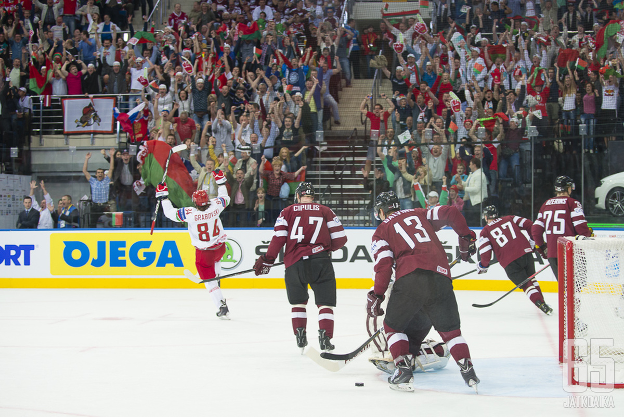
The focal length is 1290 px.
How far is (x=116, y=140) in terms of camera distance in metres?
22.9

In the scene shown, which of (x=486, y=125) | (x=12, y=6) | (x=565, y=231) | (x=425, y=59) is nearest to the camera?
(x=565, y=231)

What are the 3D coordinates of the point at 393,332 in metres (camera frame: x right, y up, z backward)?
(0.48, -0.73, -7.63)

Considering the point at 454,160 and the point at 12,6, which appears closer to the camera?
the point at 454,160

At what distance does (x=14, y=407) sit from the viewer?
697 cm

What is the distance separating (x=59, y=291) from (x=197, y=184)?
2.69 metres

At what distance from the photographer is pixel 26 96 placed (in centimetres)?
2386

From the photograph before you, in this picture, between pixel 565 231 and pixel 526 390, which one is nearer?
pixel 526 390

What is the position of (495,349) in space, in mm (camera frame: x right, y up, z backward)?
(1425, -1091, -10000)

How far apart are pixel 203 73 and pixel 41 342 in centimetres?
1238

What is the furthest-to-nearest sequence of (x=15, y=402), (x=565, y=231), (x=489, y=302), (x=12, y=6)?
(x=12, y=6) > (x=489, y=302) > (x=565, y=231) > (x=15, y=402)

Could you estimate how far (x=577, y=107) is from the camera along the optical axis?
1866 cm

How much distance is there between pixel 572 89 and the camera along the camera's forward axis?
19.1m

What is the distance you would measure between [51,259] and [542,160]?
7438 mm

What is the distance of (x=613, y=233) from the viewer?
16.4 metres

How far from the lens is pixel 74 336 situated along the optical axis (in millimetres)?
11516

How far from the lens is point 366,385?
7898 millimetres

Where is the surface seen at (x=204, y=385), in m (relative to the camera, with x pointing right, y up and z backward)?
(-0.67, -1.09, -7.94)

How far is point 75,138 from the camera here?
75.0ft

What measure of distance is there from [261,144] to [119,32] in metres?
8.63

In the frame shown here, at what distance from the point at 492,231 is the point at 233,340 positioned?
3.79 metres

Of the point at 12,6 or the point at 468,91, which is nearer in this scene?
the point at 468,91

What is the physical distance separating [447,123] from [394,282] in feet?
39.3
